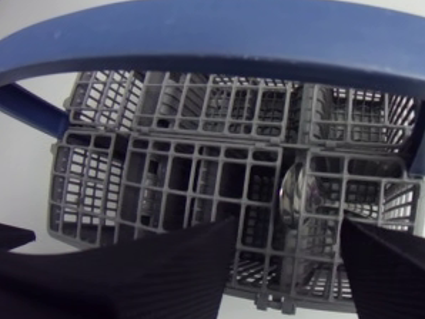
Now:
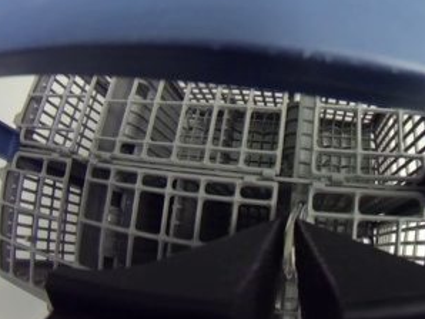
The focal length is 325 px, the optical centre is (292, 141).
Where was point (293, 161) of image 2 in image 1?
[298, 131]
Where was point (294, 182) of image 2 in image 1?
[296, 148]
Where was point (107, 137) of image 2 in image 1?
[146, 114]
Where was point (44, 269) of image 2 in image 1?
[91, 227]
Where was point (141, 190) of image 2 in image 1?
[174, 156]
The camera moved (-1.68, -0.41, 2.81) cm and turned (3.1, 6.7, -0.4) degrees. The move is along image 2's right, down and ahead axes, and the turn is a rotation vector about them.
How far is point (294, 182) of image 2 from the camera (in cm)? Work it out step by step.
In image 1: (296, 148)
Lens distortion: small
Without the rotation = (296, 148) rotated by (-3.1, -6.7, 0.4) degrees = (258, 166)
Shift in x = 258 - 294 = -36 px
Pixels from centre = 258 - 292 = -34 px
Depth = (focal length × move right - pixels from centre × move ahead) / shift = (325 × (-1.68) - (-34) × 2.81) / (-36) = (-546 - (-95.54)) / (-36) = -450.46 / (-36) = 12.5 cm
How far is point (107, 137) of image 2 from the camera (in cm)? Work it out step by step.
In image 1: (146, 114)
Lens distortion: too large to triangulate
Depth ≈ 13.3 cm
